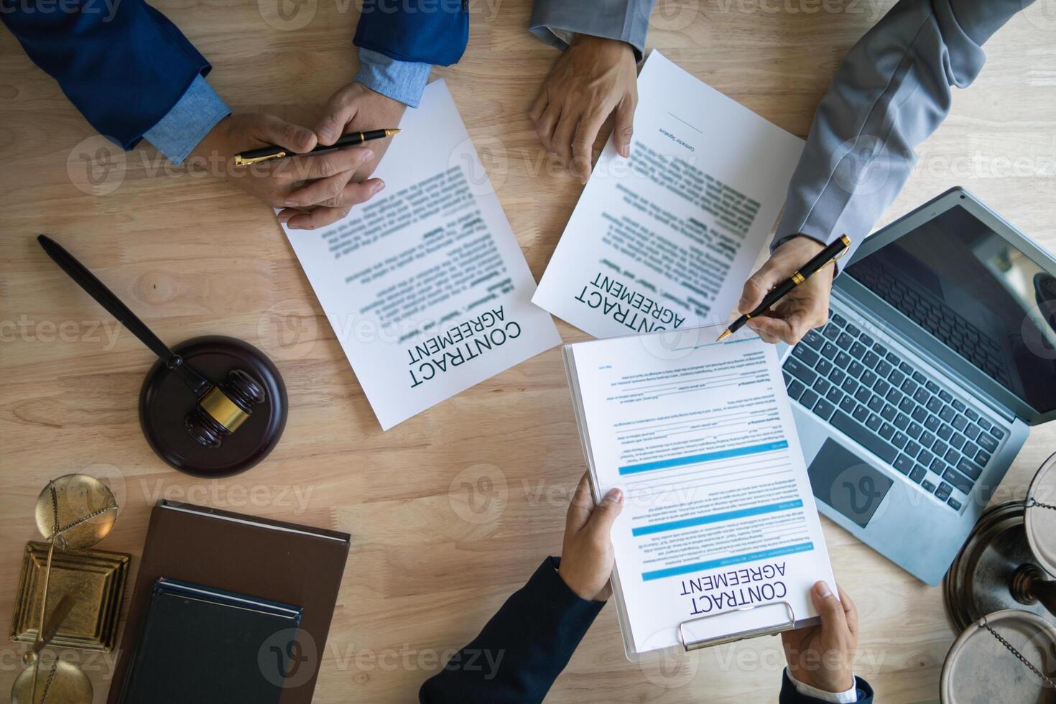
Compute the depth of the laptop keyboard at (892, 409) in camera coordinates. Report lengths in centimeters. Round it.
74 cm.
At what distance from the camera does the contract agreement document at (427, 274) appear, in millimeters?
Close to 710 mm.
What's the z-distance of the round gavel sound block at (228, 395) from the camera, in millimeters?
The camera is 656 mm from the round gavel sound block at (228, 395).
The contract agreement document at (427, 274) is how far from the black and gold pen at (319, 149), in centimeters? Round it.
14 cm or so.
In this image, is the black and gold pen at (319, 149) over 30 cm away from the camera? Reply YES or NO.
YES
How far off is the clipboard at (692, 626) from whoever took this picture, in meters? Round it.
0.65 m, roughly.
